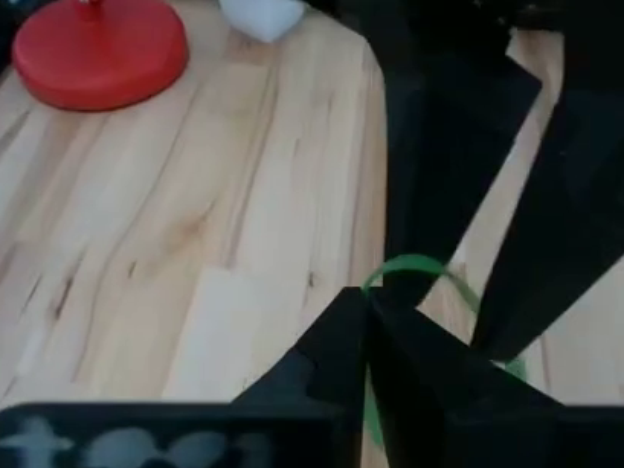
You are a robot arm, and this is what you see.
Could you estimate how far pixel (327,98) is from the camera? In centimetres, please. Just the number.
43.1
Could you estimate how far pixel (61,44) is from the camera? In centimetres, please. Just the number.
42.3
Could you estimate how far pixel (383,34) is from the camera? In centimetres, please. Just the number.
12.1
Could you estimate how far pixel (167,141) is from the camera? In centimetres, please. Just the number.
39.8
